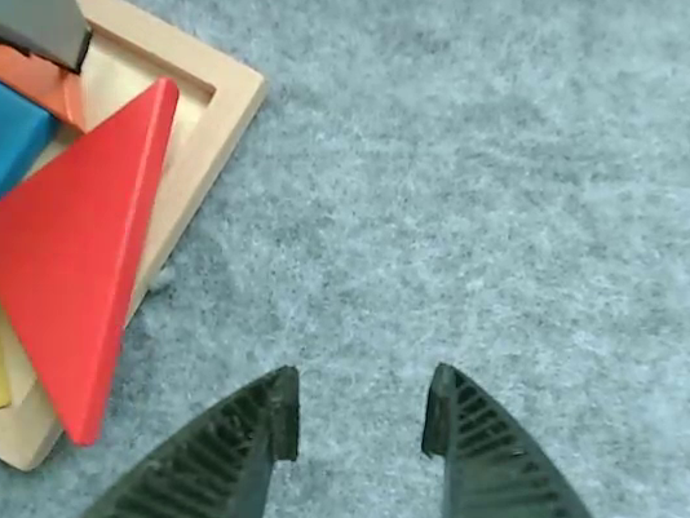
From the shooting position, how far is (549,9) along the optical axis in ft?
0.566

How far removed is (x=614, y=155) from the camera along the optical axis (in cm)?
16.6

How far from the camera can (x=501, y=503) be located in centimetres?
8.5

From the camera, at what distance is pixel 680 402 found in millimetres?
154

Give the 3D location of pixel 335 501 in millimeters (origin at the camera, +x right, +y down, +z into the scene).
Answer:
(-3, 63, 150)

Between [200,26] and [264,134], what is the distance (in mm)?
38

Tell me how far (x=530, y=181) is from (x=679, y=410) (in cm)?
7.2

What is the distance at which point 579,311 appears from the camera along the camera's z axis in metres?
0.158

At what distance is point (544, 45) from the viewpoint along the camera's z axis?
0.560 ft

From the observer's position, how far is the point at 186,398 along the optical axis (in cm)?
15.4

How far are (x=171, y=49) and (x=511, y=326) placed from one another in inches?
4.70

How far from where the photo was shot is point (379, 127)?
16.7 centimetres

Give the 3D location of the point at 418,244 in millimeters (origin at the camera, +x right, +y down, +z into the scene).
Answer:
(20, -4, 161)

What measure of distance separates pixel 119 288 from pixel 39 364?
0.025m

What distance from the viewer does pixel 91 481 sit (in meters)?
0.150

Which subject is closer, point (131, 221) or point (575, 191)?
point (131, 221)

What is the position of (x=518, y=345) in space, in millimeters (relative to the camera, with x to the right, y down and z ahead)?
(47, 23, 157)

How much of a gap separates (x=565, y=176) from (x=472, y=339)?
0.174 ft

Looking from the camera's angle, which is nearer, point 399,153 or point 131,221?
point 131,221

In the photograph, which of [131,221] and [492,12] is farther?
[492,12]

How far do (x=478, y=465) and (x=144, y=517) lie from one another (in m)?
0.051
